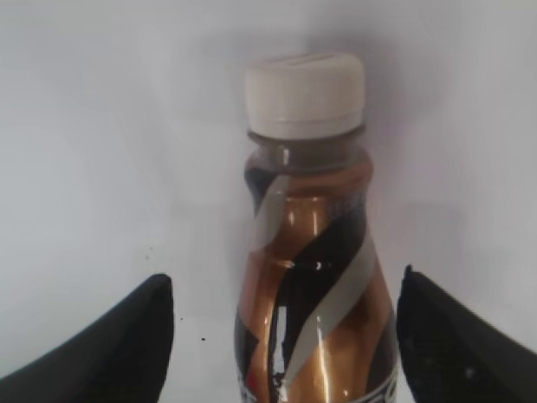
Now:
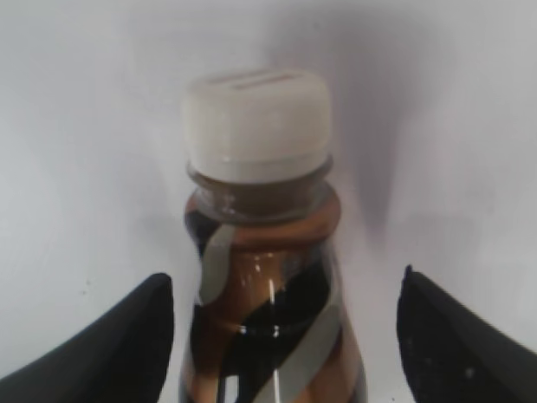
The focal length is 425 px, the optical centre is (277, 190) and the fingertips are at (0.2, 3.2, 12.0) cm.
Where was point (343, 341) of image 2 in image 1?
[375, 282]
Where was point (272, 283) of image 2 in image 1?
[317, 225]
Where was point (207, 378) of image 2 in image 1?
[262, 311]
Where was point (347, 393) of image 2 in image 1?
[380, 329]
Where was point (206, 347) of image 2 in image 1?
[262, 284]
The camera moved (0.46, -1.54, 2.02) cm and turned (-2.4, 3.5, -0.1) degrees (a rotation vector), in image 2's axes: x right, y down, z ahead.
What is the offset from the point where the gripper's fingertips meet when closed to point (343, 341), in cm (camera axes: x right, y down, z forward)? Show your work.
In image 1: (375, 282)
Lens distortion: small
With the camera's turn undone = (375, 282) rotated by (2.4, -3.5, 0.1) degrees = (347, 263)
Disparity in y = 263 - 341 = -78 px
Pixels from centre = 263 - 190 = 73 px
Depth = (focal length * move down - pixels from centre * move ahead) / disparity = (425 * (-1.54) - 73 * 2.02) / (-78) = (-654.5 - 147.46) / (-78) = -801.96 / (-78) = 10.3 cm
Right of the camera = (x - centre x) * depth / focal length = (343 - 277) * 10.3 / 425 = 1.6 cm
Down from the camera = (y - centre y) * depth / focal length = (341 - 190) * 10.3 / 425 = 3.7 cm
From the fingertips = (right, down, depth) - fingertips = (1.6, 3.7, 10.3) - (0.2, 3.2, 12.0) = (1.4, 0.5, -1.7) cm
Between the fingers? yes
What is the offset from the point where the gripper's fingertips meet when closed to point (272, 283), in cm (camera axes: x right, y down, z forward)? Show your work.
In image 1: (317, 225)
Lens distortion: small
With the camera's turn undone = (317, 225) rotated by (2.4, -3.5, 0.1) degrees = (291, 207)
Disparity in y = 207 - 283 = -76 px
Pixels from centre = 207 - 190 = 17 px
Depth = (focal length * move down - pixels from centre * move ahead) / disparity = (425 * (-1.54) - 17 * 2.02) / (-76) = (-654.5 - 34.34) / (-76) = -688.84 / (-76) = 9.1 cm
Right of the camera = (x - centre x) * depth / focal length = (272 - 277) * 9.1 / 425 = -0.1 cm
Down from the camera = (y - centre y) * depth / focal length = (283 - 190) * 9.1 / 425 = 2.0 cm
From the fingertips = (right, down, depth) - fingertips = (-0.1, 2.0, 9.1) - (0.2, 3.2, 12.0) = (-0.3, -1.2, -2.9) cm
Between the fingers? no
